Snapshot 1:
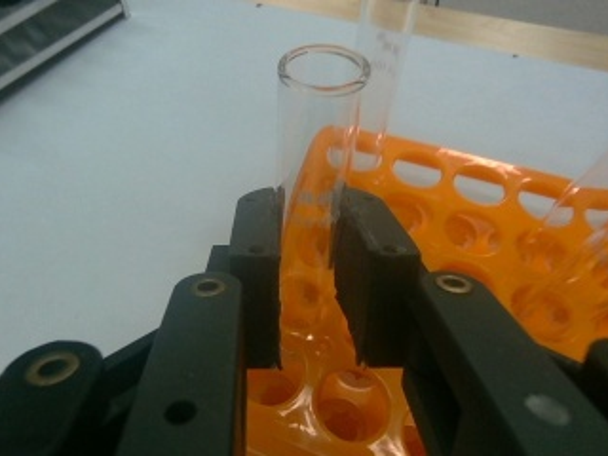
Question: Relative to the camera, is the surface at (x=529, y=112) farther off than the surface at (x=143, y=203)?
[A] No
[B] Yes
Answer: B

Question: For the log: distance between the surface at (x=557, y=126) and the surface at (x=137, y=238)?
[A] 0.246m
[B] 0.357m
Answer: A

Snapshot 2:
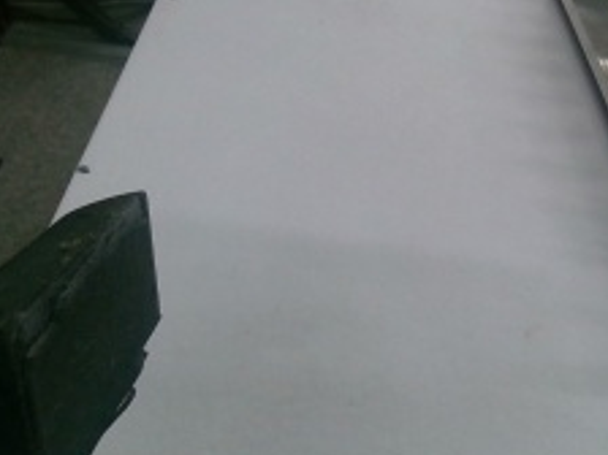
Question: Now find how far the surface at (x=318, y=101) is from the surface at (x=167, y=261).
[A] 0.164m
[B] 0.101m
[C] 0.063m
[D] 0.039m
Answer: B

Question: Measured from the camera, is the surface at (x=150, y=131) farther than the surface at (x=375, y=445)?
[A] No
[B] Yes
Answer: B

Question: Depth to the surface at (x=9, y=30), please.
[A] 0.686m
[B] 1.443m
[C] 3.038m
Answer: B

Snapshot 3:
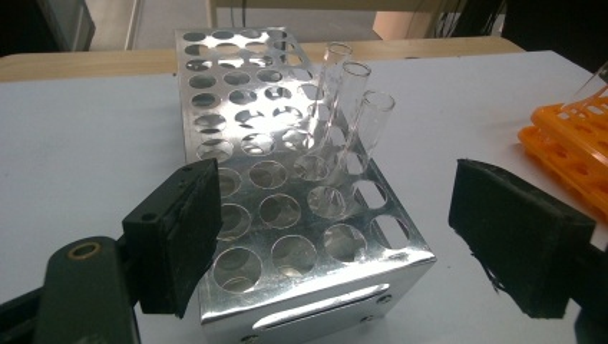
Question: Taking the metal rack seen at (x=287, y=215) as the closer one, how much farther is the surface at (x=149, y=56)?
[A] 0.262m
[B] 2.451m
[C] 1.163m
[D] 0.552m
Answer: A

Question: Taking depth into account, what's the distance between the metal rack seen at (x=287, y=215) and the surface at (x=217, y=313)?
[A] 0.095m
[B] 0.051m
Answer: B

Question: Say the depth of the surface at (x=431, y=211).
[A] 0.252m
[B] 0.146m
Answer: A

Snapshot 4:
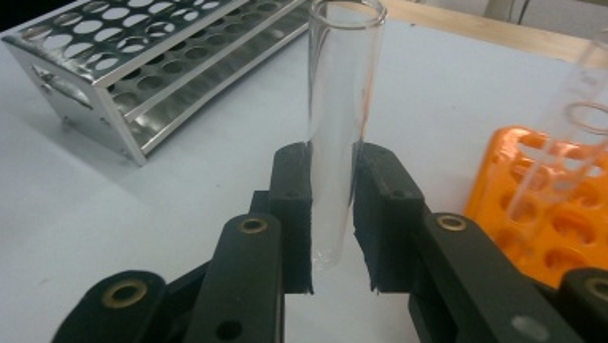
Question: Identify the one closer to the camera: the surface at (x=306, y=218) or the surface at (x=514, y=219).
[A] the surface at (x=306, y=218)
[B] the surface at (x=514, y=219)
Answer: A

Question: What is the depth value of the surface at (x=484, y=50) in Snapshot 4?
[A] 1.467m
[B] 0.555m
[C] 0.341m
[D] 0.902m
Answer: C

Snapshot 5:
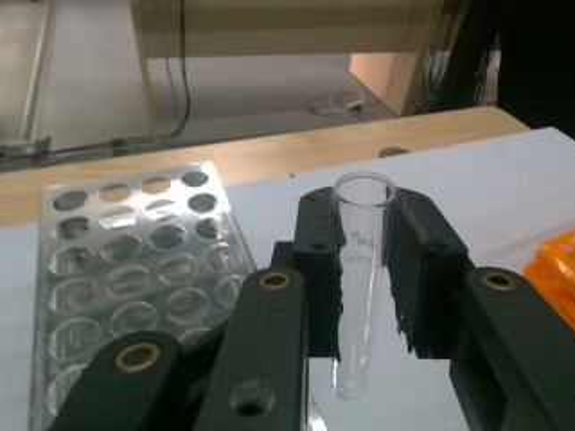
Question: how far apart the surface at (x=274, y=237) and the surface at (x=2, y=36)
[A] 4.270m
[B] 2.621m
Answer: B

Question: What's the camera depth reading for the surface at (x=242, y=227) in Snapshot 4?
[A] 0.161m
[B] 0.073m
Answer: B

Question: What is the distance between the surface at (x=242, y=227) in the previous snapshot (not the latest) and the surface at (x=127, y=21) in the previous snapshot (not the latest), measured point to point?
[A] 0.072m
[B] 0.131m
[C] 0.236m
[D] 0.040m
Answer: C

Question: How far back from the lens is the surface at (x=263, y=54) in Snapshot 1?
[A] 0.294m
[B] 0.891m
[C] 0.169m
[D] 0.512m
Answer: A

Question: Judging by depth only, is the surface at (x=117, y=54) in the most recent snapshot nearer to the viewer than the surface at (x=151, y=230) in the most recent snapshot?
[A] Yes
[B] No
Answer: B

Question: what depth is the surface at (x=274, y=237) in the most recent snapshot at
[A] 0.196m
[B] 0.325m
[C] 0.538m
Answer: B

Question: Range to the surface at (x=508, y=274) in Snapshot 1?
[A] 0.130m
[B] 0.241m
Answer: A

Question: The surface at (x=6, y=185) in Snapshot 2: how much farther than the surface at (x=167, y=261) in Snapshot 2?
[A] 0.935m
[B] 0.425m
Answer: A

